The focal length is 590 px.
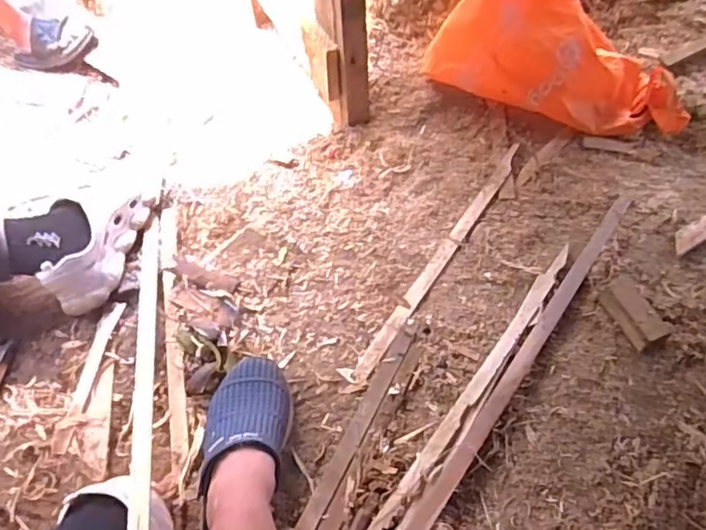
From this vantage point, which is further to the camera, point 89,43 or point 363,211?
point 89,43

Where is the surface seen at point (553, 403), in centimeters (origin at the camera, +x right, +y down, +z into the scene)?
(27.5, 19.1, 77.2)

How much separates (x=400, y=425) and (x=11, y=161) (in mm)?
1126

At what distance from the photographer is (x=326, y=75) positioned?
106.2 centimetres

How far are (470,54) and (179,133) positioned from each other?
2.209ft

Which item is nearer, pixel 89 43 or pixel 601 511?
pixel 601 511

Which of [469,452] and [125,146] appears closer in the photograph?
[469,452]

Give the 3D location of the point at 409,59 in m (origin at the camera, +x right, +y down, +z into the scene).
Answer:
(0.109, -0.360, 1.155)

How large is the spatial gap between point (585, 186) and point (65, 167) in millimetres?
1074

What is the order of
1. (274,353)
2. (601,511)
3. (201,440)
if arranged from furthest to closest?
(274,353) → (201,440) → (601,511)

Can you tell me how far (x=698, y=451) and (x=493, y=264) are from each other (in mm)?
391

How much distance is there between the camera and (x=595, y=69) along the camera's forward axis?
1076 millimetres

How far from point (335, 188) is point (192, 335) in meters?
0.370

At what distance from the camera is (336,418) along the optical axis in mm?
771

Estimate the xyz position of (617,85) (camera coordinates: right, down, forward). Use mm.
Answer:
(489, -319, 1130)

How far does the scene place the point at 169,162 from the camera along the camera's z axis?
51.93 inches

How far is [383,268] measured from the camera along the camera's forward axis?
3.038 feet

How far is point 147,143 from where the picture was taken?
1417 millimetres

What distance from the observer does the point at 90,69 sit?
1821 millimetres

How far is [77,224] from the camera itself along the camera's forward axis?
0.924 m

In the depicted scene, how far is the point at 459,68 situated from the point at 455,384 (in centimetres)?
58.7

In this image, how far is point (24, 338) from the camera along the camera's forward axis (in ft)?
2.954

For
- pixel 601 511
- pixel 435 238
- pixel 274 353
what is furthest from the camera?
pixel 435 238
